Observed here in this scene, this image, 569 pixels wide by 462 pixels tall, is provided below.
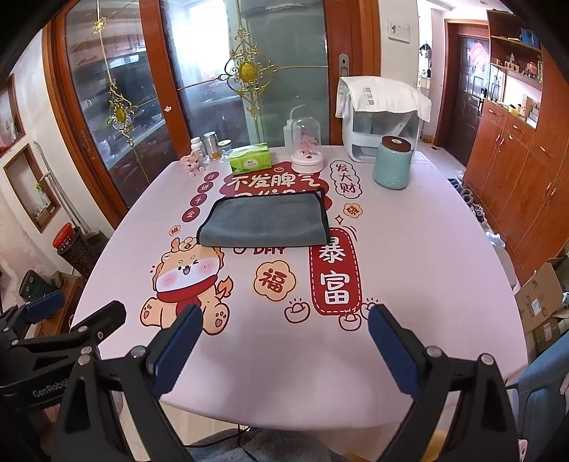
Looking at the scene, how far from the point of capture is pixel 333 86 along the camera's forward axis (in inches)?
25.11

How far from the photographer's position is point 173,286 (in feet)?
1.379

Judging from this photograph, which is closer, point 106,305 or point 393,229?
point 106,305

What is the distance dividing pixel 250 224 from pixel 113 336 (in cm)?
42.3

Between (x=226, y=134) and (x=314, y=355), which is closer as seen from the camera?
(x=314, y=355)

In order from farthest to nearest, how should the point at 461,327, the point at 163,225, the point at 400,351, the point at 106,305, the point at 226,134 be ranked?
the point at 226,134 → the point at 163,225 → the point at 461,327 → the point at 106,305 → the point at 400,351

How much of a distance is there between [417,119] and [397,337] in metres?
0.732

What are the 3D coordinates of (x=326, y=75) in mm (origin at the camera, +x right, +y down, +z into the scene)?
(153, -628, 617)

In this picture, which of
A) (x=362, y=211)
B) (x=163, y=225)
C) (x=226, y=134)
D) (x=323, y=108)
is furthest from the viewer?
(x=226, y=134)

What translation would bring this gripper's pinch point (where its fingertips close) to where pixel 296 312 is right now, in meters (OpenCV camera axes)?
(0.018, 0.082, 0.236)

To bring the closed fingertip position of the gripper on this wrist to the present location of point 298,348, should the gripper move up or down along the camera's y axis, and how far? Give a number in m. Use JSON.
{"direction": "down", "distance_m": 0.132}

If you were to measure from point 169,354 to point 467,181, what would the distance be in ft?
8.599

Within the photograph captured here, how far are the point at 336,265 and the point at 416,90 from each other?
61.6cm

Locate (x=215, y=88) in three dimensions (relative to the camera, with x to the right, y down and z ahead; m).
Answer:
(-0.274, -0.611, 0.658)

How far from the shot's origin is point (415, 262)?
405 millimetres

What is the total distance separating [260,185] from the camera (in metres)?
0.636

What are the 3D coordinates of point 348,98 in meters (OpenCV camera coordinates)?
(0.188, -0.431, 0.520)

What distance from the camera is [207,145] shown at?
2.504 feet

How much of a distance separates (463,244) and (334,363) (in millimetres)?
438

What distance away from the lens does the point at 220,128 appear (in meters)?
0.801

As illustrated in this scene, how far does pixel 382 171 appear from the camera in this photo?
55.6 centimetres

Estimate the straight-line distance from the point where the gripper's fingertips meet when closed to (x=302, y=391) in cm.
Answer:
23.7

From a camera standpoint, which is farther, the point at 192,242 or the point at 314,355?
the point at 192,242

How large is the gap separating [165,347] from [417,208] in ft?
2.033

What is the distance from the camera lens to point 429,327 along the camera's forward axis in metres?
0.310

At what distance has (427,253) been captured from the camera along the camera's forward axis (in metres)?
0.416

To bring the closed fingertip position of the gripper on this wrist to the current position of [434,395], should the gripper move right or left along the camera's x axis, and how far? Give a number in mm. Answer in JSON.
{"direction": "right", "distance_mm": 49}
